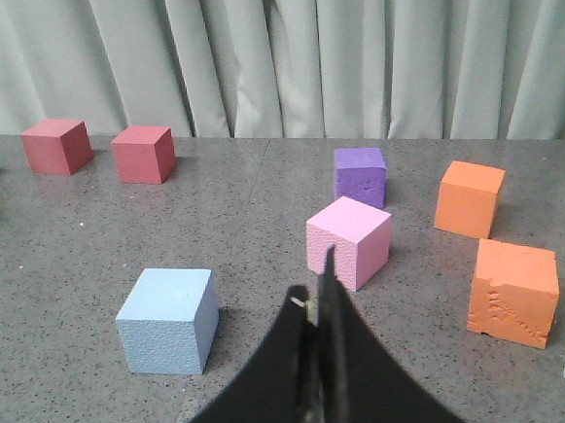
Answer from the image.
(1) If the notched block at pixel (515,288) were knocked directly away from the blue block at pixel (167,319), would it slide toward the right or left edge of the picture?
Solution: Right.
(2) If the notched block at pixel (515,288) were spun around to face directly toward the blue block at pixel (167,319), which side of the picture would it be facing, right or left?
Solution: Left.
